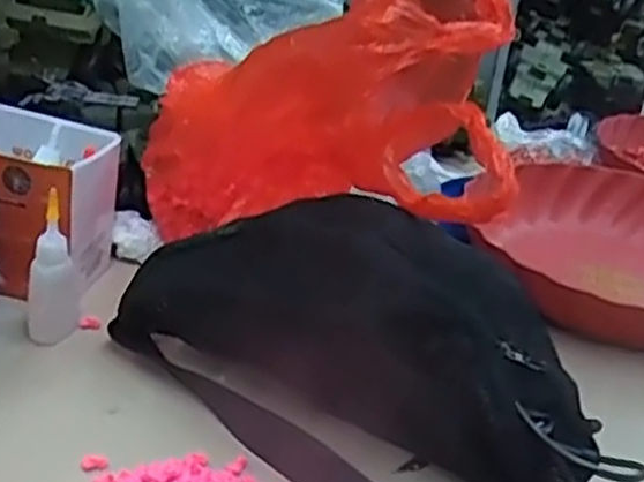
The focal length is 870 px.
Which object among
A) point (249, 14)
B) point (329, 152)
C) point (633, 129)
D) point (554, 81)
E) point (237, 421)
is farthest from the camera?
point (554, 81)

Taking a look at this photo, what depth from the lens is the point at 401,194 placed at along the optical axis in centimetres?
49.6

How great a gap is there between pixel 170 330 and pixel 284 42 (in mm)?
182

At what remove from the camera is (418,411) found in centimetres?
44.1

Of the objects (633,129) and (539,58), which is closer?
(633,129)

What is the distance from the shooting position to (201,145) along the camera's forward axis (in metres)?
0.595

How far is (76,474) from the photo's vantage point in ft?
1.404

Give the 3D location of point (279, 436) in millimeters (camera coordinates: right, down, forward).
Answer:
(-22, 101, 452)

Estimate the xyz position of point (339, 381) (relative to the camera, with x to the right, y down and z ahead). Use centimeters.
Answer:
(1.0, 7.5, 46.6)

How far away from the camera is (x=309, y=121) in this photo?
1.776ft

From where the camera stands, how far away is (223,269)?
47.2 centimetres

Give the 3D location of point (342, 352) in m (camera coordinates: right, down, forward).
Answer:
(0.010, 0.058, 0.451)

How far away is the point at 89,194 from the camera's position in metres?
0.550

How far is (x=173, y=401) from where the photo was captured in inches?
19.31

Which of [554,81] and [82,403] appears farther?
[554,81]

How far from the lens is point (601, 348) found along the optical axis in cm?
58.6

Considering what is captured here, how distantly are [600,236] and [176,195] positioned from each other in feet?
1.226

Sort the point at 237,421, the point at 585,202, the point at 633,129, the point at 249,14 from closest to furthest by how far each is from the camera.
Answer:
1. the point at 237,421
2. the point at 249,14
3. the point at 585,202
4. the point at 633,129

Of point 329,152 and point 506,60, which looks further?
point 506,60

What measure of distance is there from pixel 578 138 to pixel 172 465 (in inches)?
25.26

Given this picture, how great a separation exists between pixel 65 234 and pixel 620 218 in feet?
1.553

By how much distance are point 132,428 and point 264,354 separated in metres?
0.081

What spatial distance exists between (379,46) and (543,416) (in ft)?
0.684
